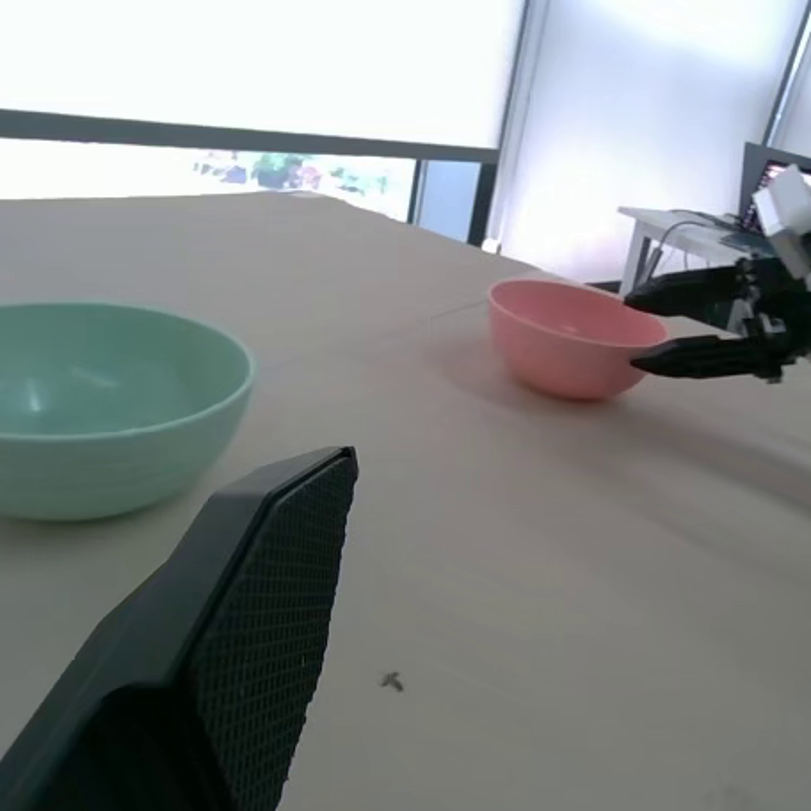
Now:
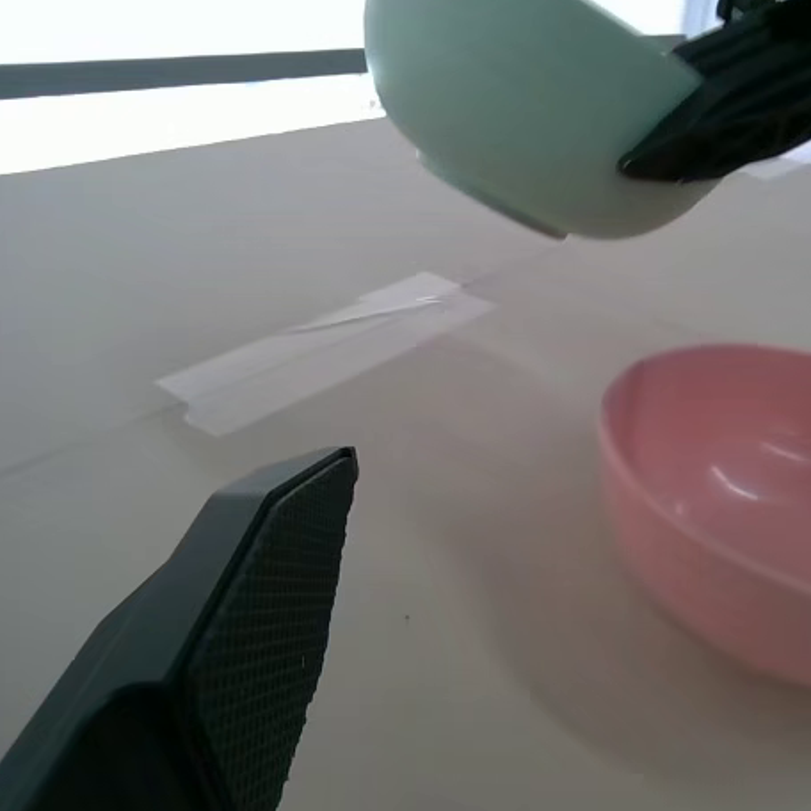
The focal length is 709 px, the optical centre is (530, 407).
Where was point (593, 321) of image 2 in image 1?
[324, 429]
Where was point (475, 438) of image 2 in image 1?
[145, 559]
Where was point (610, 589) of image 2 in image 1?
hidden
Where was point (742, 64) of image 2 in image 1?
moved
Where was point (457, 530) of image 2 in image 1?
hidden
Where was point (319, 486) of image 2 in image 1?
on the gripper
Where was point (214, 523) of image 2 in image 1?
on the gripper
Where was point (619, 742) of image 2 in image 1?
out of view
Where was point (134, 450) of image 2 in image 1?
out of view
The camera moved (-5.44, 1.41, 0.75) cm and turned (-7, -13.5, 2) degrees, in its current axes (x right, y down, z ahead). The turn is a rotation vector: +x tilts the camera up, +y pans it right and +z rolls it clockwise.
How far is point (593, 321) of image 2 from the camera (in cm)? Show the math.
Match in image 1: (324, 429)
Lens distortion: small
Without the rotation = (324, 429) rotated by (7, 13.5, -2) degrees = (496, 347)
Disparity in x = 496 - 593 = -97 px
Pixels from centre = 496 - 530 = -34 px
Depth = (focal length * move right - pixels from centre * move ahead) / disparity = (709 * (-5.44) - (-34) * 0.75) / (-97) = (-3856.96 - (-25.5)) / (-97) = -3831.46 / (-97) = 39.5 cm
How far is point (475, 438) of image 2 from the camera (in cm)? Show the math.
Match in image 1: (145, 559)
Lens distortion: small
Without the rotation = (145, 559) rotated by (7, 13.5, -2) degrees = (348, 470)
Disparity in x = 348 - 475 = -127 px
Pixels from centre = 348 - 530 = -182 px
Depth = (focal length * move right - pixels from centre * move ahead) / disparity = (709 * (-5.44) - (-182) * 0.75) / (-127) = (-3856.96 - (-136.5)) / (-127) = -3720.46 / (-127) = 29.3 cm
